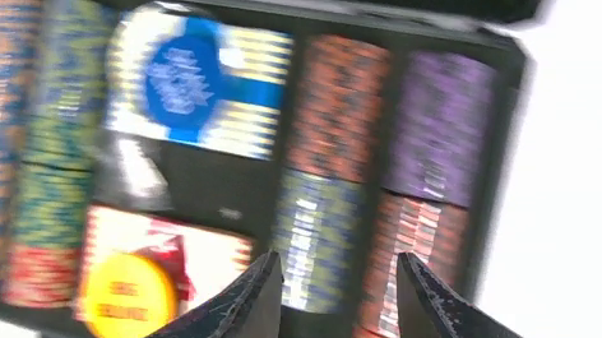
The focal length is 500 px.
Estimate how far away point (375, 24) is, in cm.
24.9
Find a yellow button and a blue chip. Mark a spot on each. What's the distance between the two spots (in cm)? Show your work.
Yellow button: pixel (129, 296), depth ≈ 25.4 cm
Blue chip: pixel (183, 73), depth ≈ 24.7 cm
Gap in the image plane ≈ 11.6 cm
Depth gap = 25.4 - 24.7 = 0.7 cm
Straight-line distance = √(gap in the image plane² + depth gap²) = √(11.6² + 0.7²) = 11.6 cm
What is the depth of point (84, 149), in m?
0.275
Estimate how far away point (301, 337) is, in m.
0.265
